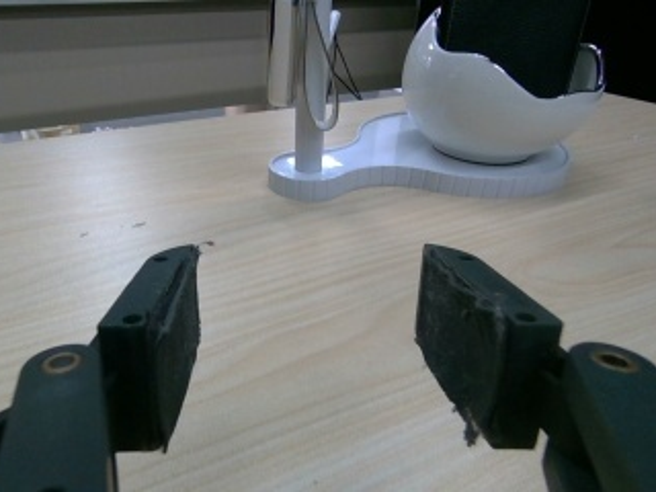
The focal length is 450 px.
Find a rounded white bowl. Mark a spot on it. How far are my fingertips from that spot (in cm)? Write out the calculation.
Where the fingertips would meet: at (312, 275), depth ≈ 11.4 cm
Rounded white bowl: at (480, 117), depth ≈ 29.2 cm
Forward = object depth - fingertip depth = 29.2 - 11.4 = 17.8 cm
Right of the fingertips ≈ 12.6 cm
Down from the fingertips ≈ -9.2 cm
Distance = √(forward² + right² + down²) = √(17.8² + 12.6² + (-9.2)²) = 23.7 cm
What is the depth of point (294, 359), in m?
0.185
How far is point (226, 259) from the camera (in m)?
0.245
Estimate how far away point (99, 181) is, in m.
0.328
